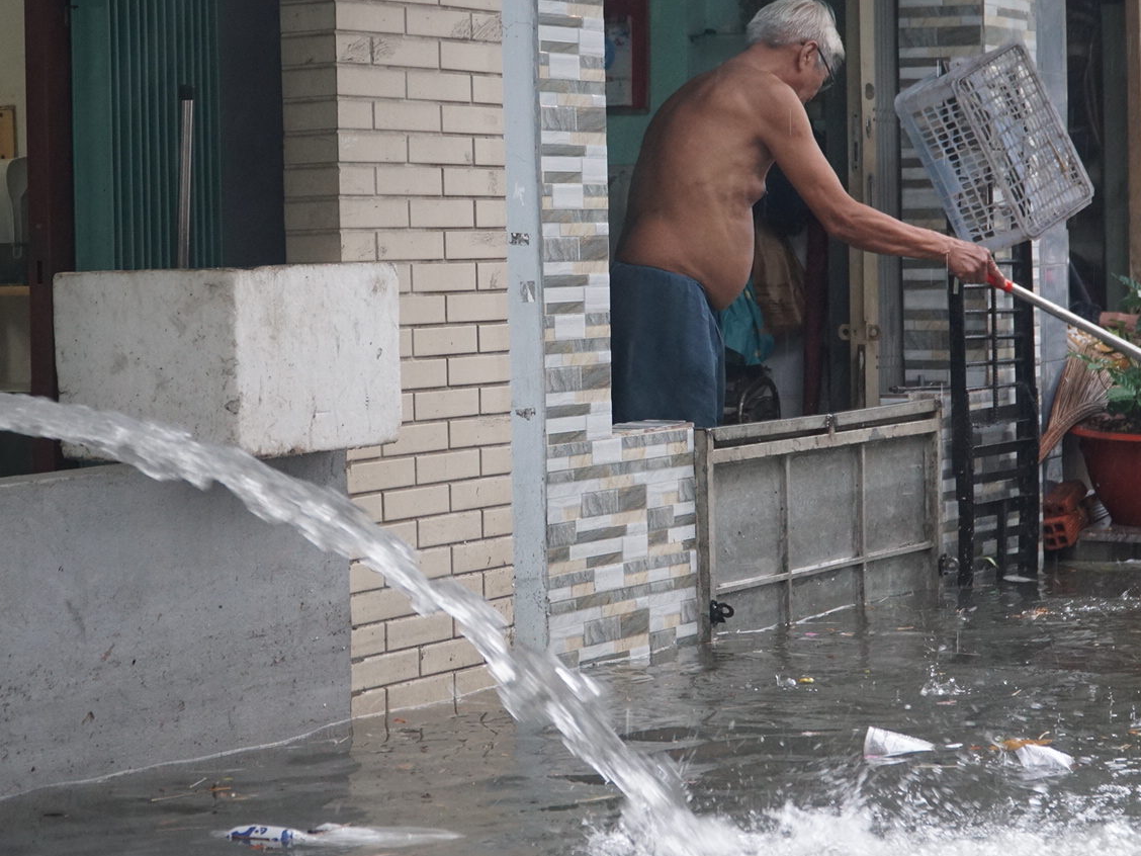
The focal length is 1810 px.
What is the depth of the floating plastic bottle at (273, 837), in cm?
436.7
